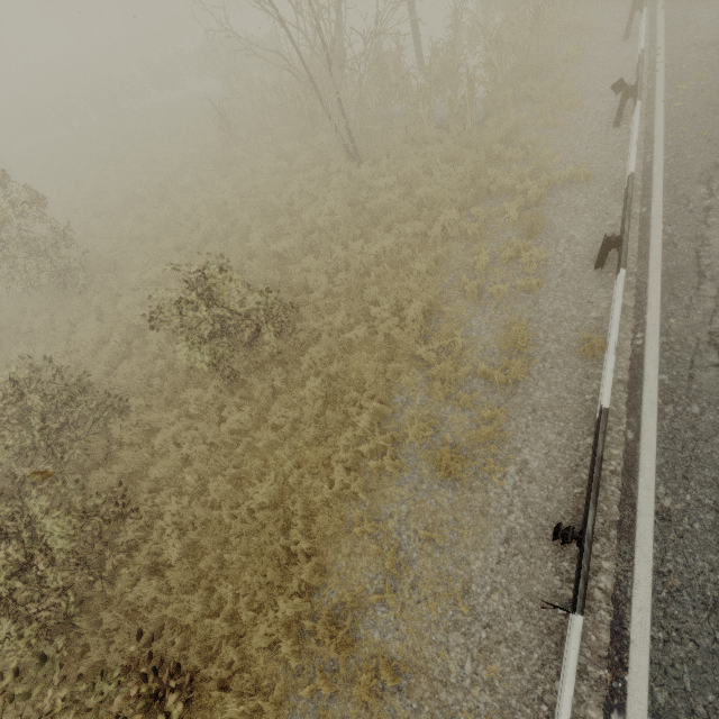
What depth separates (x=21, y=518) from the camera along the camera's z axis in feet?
18.4

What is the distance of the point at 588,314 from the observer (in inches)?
251

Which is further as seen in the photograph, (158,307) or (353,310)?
(353,310)

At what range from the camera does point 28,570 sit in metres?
5.18

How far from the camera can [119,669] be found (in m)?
4.14

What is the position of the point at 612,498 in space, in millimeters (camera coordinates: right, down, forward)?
(3361, 1841, 4770)

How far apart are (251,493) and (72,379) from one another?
5.17m

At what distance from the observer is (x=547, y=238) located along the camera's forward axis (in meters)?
7.62

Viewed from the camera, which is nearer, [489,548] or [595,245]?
[489,548]

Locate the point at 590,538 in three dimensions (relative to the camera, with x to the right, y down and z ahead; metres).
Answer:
(2.69, 2.09, 4.19)

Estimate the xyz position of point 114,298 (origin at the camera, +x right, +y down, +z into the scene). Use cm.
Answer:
(-728, -181, 1066)

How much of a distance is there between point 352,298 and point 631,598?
6.65 meters

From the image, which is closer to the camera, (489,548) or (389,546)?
(489,548)

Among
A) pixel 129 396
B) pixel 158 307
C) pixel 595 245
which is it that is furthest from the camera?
pixel 129 396

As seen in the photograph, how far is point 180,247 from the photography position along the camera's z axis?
38.8 ft

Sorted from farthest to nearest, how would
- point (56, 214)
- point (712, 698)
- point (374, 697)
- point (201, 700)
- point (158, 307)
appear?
point (56, 214) → point (158, 307) → point (201, 700) → point (374, 697) → point (712, 698)

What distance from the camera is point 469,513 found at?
17.0 ft

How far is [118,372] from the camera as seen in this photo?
28.9 feet

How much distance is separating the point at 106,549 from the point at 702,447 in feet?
31.0

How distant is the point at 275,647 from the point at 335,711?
1128 millimetres

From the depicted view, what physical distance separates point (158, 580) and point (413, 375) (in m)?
5.51

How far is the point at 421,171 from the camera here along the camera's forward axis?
988cm

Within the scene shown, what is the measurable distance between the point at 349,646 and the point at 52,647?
449cm
